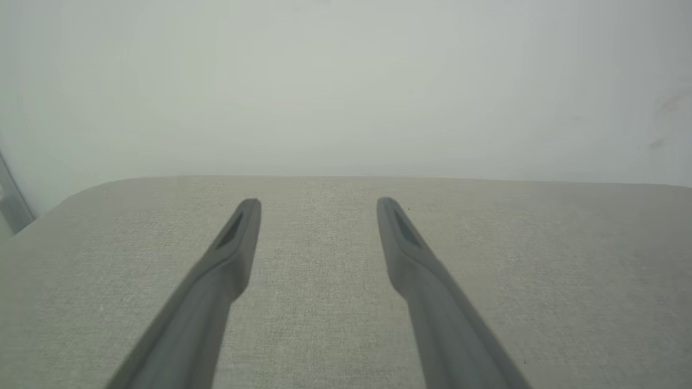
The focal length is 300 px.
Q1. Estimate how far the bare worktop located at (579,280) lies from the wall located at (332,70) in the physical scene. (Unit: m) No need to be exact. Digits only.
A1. 0.47

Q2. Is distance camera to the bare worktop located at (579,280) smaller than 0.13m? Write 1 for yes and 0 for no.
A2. 0

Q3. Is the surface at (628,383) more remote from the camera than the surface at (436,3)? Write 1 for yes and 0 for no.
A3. 0

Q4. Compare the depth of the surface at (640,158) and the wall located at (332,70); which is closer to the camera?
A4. wall located at (332,70)

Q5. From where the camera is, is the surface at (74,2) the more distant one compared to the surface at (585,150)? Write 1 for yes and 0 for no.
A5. 0

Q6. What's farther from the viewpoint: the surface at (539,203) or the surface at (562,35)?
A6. surface at (562,35)

